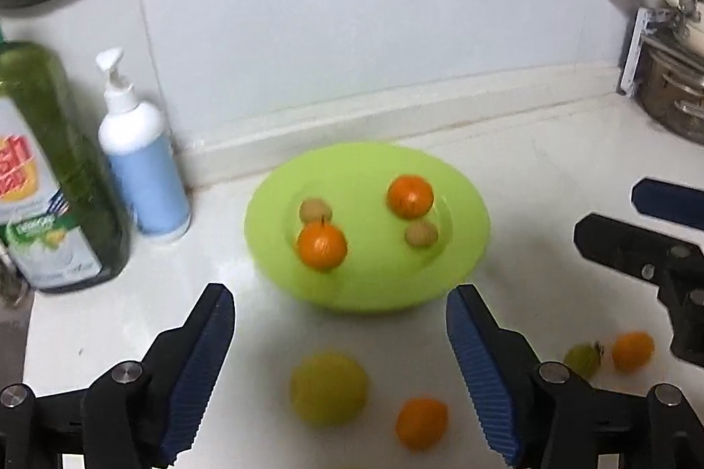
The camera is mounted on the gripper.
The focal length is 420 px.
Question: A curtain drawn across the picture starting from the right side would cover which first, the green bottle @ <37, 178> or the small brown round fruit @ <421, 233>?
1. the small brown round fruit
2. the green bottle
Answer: 1

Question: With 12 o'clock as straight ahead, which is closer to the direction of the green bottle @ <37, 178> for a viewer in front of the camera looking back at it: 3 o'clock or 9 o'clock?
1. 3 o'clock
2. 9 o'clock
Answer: 1

